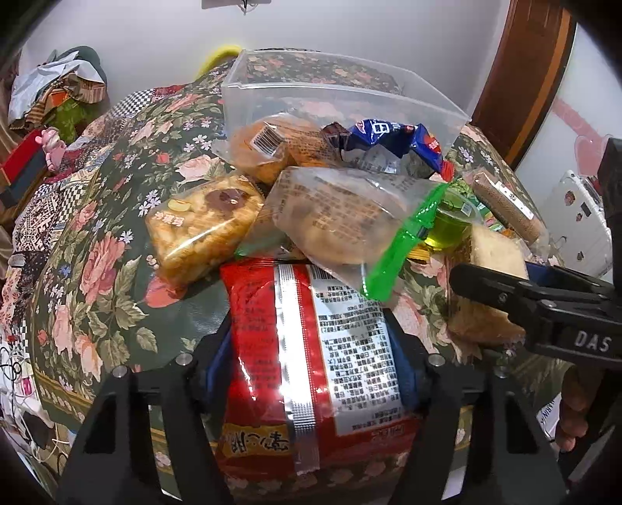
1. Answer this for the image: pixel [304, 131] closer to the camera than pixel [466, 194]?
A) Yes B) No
A)
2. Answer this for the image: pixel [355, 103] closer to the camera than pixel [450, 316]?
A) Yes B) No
B)
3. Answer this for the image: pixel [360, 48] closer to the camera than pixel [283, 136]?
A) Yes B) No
B)
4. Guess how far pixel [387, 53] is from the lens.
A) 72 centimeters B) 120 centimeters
B)
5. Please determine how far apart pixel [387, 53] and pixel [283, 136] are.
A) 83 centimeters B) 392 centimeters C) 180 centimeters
C)
